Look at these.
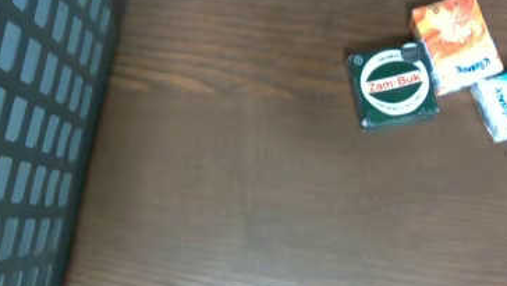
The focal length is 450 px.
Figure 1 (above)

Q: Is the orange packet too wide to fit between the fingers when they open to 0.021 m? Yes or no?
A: Yes.
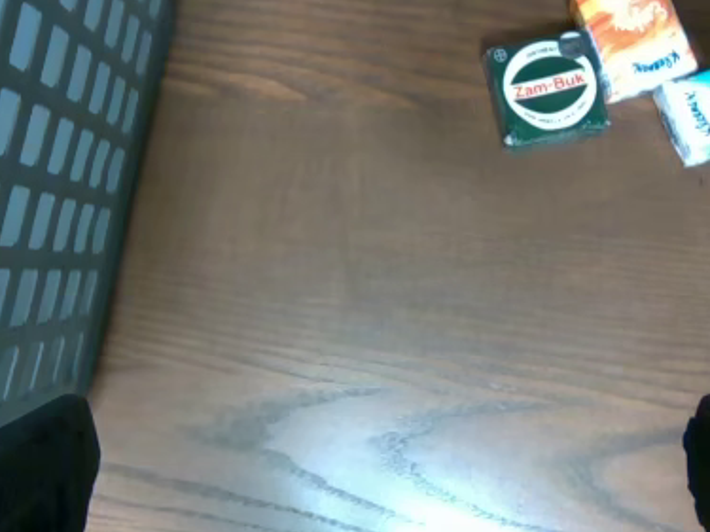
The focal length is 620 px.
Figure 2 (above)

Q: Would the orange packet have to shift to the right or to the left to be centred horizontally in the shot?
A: Left.
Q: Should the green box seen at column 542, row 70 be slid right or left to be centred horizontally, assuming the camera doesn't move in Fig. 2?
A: Left.
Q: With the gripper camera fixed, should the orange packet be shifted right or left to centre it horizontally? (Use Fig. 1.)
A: Left.
